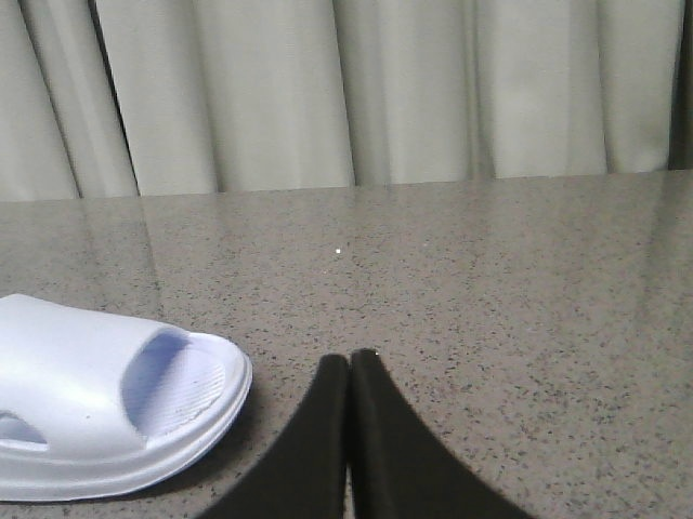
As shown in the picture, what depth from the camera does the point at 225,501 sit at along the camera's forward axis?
0.065 meters

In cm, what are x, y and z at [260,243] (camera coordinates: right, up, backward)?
(-8.1, 0.4, -47.5)

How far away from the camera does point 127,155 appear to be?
0.642 metres

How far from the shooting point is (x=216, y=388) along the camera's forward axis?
24.1 cm

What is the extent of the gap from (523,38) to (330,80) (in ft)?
0.692

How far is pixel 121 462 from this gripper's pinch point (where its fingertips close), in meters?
0.136

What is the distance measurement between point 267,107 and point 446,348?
416 mm

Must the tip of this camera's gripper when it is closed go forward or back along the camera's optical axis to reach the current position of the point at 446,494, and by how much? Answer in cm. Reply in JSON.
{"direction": "back", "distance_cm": 5.3}

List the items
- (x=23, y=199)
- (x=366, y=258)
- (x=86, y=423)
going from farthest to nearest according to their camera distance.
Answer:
1. (x=23, y=199)
2. (x=366, y=258)
3. (x=86, y=423)

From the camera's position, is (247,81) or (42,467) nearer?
(42,467)

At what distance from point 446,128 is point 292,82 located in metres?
0.181

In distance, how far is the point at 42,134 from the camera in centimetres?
62.9

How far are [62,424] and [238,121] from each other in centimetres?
47.9

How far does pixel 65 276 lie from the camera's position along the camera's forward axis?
0.433 metres

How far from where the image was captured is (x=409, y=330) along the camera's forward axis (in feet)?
1.049

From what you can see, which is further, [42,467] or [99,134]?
[99,134]

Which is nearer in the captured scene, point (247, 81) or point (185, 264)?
point (185, 264)

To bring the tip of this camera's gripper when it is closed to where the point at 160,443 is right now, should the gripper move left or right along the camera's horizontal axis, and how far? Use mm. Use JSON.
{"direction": "left", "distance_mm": 75}

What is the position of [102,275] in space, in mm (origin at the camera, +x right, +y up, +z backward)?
(-200, -22, -431)

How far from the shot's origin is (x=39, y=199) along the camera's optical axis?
25.98 inches

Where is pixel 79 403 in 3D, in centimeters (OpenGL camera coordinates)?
(-10.7, -6.1, -21.0)

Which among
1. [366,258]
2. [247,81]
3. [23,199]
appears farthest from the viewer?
[23,199]

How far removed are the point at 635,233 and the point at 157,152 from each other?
510mm

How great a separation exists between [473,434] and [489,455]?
14 millimetres

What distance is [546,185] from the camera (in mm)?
586

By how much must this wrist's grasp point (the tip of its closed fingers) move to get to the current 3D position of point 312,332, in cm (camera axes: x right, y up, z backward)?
(-2.4, -2.0, -20.7)

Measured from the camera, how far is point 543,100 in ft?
1.937
